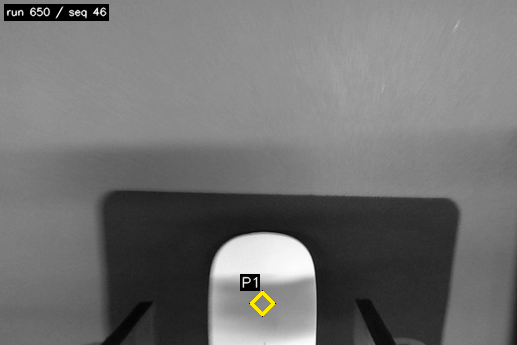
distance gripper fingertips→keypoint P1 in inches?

0.7 inches

